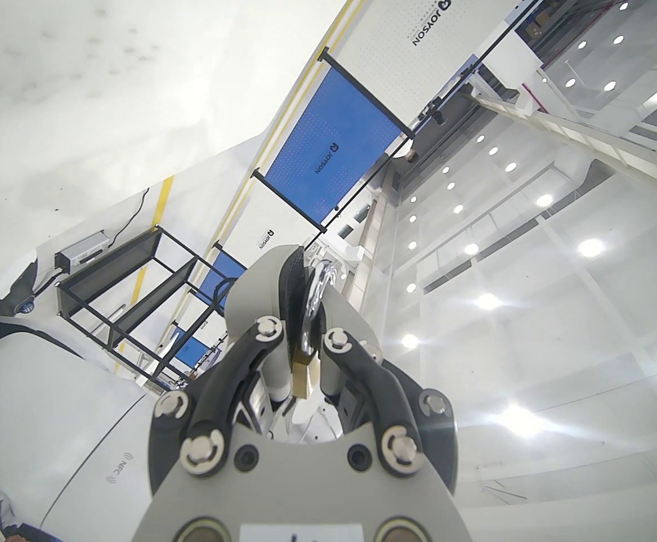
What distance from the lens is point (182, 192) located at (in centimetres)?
211.5

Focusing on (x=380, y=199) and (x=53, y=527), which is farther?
(x=380, y=199)

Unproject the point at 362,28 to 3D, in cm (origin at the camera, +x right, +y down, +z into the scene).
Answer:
(34.0, -236.8, 255.4)

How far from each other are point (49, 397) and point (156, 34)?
17.20 inches

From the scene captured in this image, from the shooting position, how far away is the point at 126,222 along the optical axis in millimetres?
1643

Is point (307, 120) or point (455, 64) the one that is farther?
point (307, 120)

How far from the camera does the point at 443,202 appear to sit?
7.072 m

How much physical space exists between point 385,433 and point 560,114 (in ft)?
23.608

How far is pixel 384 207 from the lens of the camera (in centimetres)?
810.7

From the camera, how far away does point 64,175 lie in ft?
0.661

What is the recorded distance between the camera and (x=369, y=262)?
722.6 cm

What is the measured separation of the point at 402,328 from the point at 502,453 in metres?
2.668

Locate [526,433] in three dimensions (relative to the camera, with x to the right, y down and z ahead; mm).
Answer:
(3130, 2564, 4211)

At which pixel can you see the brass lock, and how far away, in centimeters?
[304, 371], 11.9 centimeters

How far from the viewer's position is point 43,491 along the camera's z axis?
10.60 inches

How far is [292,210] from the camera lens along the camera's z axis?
12.521ft

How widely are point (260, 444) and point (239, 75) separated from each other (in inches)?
16.10

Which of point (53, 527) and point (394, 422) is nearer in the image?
point (394, 422)
